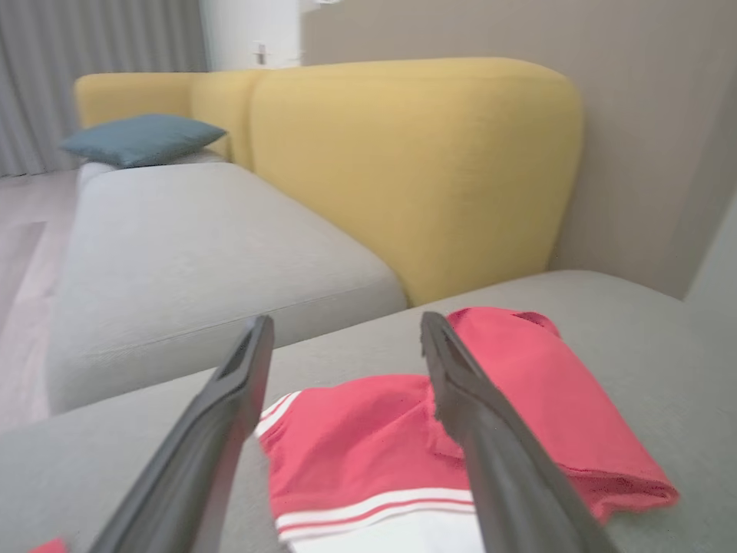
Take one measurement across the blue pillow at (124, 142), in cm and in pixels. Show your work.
True size ≈ 59.6 cm
Endpoints: (68, 151), (222, 129)
Size in the image = √((222 - 68)² + (151 - 129)²) = 156 px
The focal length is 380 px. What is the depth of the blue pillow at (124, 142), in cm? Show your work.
Depth = focal length × true size / size in the image = 380 × 59.6 / 156 = 145.2 cm
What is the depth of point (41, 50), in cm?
253.7
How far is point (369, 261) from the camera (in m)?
0.699
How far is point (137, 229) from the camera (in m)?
0.750
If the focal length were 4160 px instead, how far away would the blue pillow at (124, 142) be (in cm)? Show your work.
Depth = focal length × true size / size in the image = 4160 × 59.6 / 156 = 1589.3 cm
